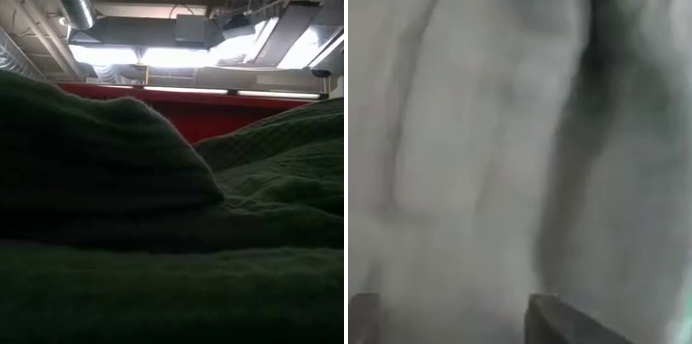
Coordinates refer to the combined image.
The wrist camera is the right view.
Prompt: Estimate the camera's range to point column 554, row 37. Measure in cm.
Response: 15.0

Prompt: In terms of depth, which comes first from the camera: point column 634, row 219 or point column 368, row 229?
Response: point column 368, row 229

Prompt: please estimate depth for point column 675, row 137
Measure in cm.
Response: 15.3

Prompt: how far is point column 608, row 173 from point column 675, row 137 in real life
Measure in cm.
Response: 1.6

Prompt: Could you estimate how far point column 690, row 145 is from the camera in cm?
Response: 15.3

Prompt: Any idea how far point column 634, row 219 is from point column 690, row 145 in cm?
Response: 2.1

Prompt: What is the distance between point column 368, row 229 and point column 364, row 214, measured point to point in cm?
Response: 0.3

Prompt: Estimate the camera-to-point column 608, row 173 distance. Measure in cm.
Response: 15.2

